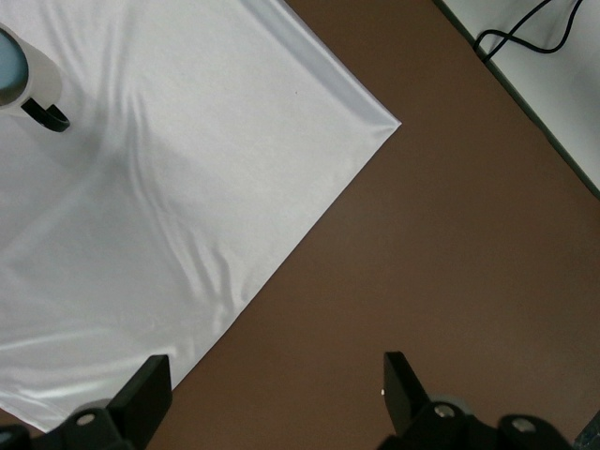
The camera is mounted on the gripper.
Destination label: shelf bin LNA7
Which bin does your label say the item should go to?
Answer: Shelf bin LNA7.
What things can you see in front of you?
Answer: I can see a white cloth, part of a pale cup-like object with a black handle, a brown surface, a black cable and my black gripper fingers.
How far apart sideways are the gripper tips and the mug at pixel [23, 80], and in what direction (metres)?
Answer: 0.283 meters to the left
What is the forward (approach-axis) distance from the jaw tips to the mug at pixel [23, 80] (metres)?
Answer: about 0.245 meters
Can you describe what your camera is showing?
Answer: My camera looks down at a brown surface partly covered by a wrinkled white cloth, with a pale cup-like object at the left edge, a black cable in the top right corner and my gripper fingers at the bottom.
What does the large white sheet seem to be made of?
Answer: It seems to be made of a smooth, slightly shiny fabric.
